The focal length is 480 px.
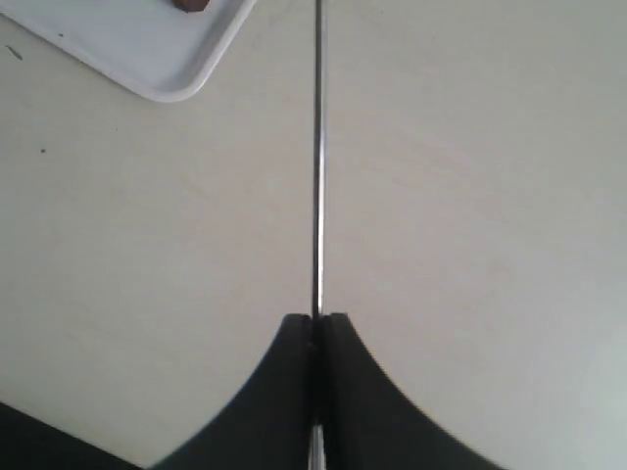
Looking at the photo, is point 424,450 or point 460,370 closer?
point 424,450

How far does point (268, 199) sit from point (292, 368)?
0.259m

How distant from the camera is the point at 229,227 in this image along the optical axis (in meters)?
0.342

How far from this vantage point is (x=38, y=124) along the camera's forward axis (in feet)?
1.101

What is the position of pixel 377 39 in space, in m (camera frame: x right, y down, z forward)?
(0.047, -0.127, 0.349)

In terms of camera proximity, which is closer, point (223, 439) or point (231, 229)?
point (223, 439)

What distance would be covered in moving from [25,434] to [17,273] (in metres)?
0.110

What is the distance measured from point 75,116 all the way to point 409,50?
0.784 ft

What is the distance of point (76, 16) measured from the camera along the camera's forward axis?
1.100 feet

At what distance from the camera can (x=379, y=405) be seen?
0.252ft

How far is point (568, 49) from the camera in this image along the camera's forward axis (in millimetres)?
362

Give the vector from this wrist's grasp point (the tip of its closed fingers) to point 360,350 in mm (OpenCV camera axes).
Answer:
(8, -7, -24)

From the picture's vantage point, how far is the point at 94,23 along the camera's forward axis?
33.6 cm

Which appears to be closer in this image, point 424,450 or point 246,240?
point 424,450

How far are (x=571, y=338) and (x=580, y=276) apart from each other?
0.046 m

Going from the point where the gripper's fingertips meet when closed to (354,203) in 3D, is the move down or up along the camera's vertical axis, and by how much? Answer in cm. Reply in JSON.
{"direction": "up", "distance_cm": 4.3}

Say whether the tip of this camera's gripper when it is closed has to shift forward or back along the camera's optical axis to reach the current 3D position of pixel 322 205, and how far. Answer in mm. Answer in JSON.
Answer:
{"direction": "forward", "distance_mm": 223}

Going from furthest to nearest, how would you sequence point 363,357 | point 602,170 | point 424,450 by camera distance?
point 602,170 > point 363,357 > point 424,450

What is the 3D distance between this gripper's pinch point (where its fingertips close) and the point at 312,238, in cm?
22.5

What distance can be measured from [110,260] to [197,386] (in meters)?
0.106

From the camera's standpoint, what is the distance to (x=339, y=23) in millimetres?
348

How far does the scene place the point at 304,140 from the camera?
0.345 metres

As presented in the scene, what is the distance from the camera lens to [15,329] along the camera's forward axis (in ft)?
1.094

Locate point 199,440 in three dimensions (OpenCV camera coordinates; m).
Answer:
(-0.016, 0.031, 0.067)

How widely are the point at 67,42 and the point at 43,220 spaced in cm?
12.3

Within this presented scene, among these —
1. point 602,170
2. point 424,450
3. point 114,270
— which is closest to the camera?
point 424,450

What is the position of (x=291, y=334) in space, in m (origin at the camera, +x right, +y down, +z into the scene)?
(-0.004, 0.025, 0.103)
